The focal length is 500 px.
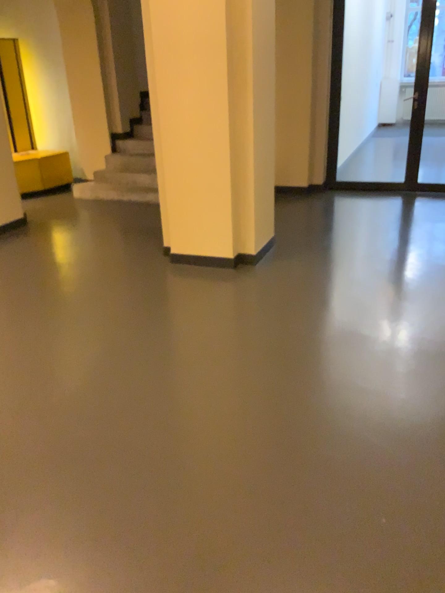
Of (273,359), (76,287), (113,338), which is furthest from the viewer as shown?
(76,287)

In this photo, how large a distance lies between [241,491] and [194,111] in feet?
8.60

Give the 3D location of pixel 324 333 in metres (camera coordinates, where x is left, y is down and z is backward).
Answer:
(-0.59, 0.25, -2.85)

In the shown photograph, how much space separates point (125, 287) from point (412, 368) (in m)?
2.04

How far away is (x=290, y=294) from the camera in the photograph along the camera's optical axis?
3371mm

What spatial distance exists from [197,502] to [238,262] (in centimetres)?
238

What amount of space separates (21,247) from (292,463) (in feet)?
11.9

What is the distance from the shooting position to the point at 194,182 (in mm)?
3703

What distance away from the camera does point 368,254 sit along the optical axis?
3980 millimetres

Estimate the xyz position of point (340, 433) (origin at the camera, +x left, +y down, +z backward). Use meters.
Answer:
(-0.49, 0.59, -2.06)

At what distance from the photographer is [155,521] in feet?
5.52

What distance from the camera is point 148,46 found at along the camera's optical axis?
344 centimetres

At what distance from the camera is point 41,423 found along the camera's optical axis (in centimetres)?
219

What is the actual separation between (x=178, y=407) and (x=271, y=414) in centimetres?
42

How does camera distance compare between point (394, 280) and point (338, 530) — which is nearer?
point (338, 530)

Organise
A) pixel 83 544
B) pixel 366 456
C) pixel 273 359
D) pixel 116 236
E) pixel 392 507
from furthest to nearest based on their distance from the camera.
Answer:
pixel 116 236
pixel 273 359
pixel 366 456
pixel 392 507
pixel 83 544

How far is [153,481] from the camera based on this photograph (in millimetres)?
1848

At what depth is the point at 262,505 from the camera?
1731 millimetres

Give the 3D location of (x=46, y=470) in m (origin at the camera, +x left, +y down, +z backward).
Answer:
(0.67, 0.69, -1.92)

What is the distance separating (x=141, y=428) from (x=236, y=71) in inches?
98.4

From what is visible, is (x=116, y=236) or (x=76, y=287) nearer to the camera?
(x=76, y=287)

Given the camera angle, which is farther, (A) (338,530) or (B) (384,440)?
(B) (384,440)

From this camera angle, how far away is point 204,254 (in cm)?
394
